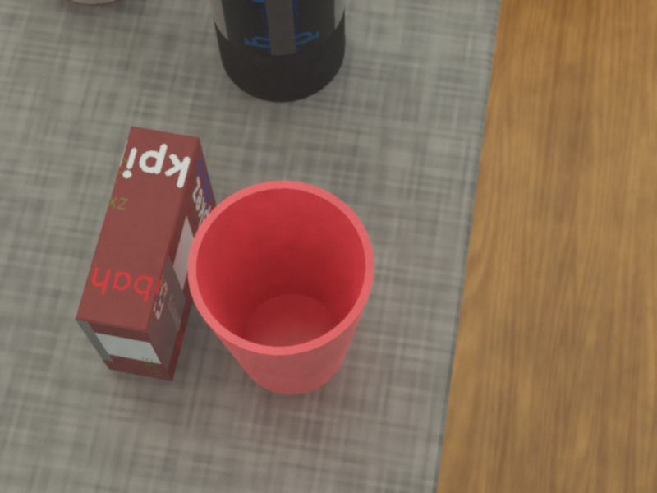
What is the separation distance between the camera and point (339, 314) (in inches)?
19.50

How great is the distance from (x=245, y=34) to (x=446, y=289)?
14.0 cm

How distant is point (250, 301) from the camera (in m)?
0.498

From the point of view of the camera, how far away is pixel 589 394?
1.390 meters

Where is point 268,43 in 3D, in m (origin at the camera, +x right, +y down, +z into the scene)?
(-0.026, -0.087, 0.504)

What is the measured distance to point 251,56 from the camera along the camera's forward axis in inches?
20.37

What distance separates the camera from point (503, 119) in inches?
60.22

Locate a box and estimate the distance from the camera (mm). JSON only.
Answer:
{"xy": [147, 255], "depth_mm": 449}

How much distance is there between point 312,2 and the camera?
484 millimetres

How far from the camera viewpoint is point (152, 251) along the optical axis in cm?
44.9

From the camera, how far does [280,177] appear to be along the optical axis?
21.14 inches

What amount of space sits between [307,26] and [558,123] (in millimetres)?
1075

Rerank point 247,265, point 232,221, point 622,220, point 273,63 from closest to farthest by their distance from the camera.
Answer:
point 232,221 < point 247,265 < point 273,63 < point 622,220

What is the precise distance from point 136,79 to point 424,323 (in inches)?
7.11

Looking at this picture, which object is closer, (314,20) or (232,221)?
(232,221)

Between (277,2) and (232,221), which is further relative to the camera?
(277,2)

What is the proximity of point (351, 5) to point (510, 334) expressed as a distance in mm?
902

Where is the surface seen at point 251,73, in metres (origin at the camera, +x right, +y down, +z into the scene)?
(-0.035, -0.078, 0.532)
